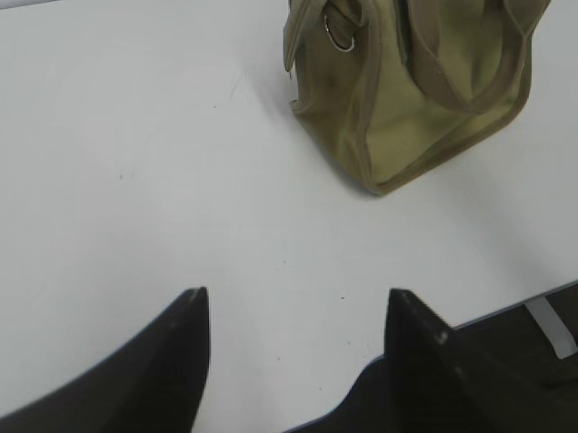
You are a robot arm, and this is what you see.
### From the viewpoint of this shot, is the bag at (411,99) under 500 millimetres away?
Yep.

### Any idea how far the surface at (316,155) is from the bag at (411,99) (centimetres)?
Somewhere around 11.6 centimetres.

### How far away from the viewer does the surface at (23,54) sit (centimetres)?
I'd say 52.2 centimetres.

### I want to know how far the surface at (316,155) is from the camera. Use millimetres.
I'd say 447 millimetres.

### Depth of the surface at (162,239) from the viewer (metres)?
0.390 metres, roughly.

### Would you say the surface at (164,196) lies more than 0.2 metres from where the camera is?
Yep.

